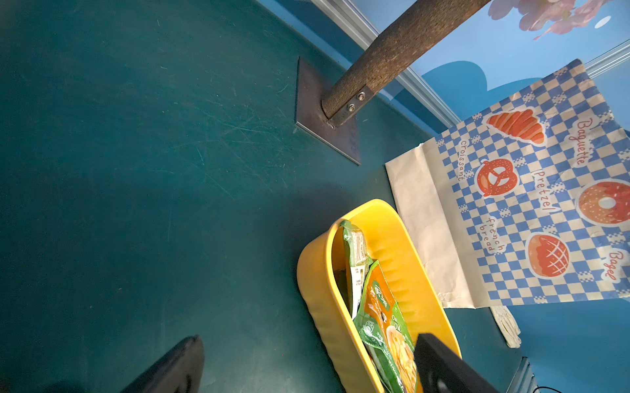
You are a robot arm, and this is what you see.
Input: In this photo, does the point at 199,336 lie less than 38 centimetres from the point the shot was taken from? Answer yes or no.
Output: yes
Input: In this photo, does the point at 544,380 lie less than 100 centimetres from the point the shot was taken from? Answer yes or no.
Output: yes
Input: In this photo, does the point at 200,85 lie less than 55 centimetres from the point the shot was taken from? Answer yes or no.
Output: yes
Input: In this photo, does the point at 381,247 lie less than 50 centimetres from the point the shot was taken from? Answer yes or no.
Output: yes
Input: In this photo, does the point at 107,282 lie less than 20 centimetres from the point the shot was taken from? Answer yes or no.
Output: yes
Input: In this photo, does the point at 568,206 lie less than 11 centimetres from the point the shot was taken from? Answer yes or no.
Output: no
